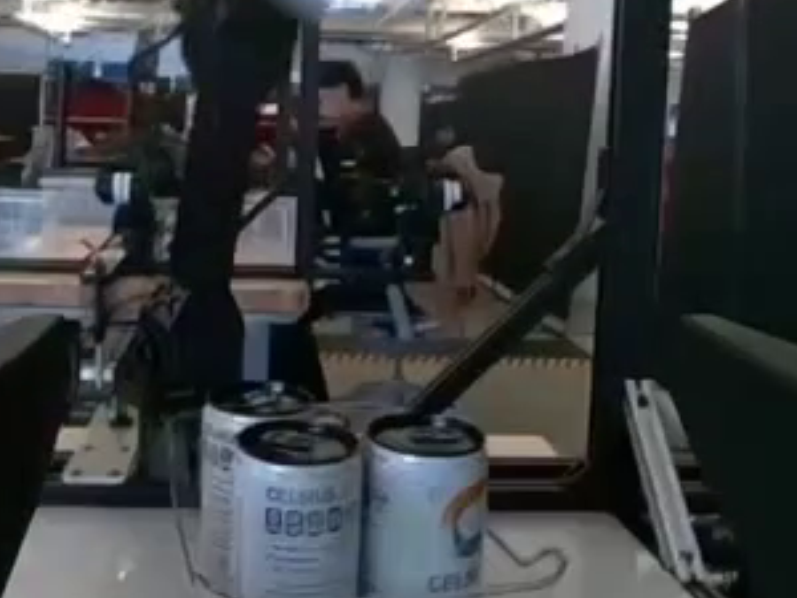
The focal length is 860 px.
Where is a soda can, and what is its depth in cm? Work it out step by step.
Location: (301, 463)
Edge pixels: (238, 545), (358, 553)
Apparent size = √((358 - 238)² + (553 - 545)²) = 120 px
Actual size ≈ 5.1 cm
Distance = focal length × actual size / apparent size = 860 × 5.1 / 120 = 36.5 cm
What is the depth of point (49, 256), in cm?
192.3
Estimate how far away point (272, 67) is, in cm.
60.1
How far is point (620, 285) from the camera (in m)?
0.685
